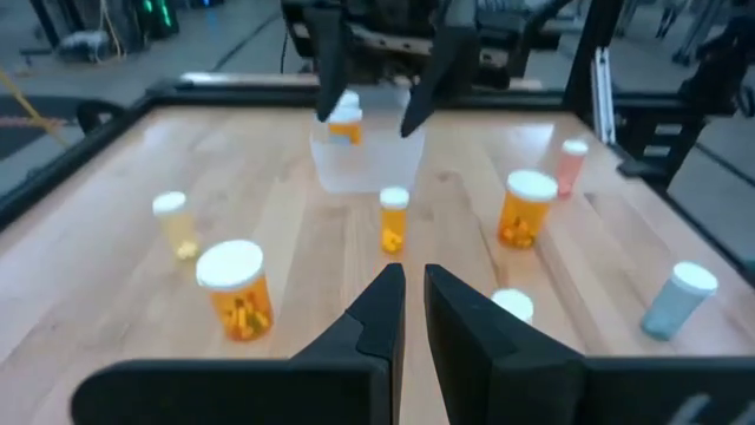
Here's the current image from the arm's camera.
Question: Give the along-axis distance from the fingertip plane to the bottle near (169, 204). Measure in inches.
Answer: Close to 8.2 inches.

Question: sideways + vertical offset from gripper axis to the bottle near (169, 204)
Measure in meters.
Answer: It's 0.190 meters left and 0.045 meters down.

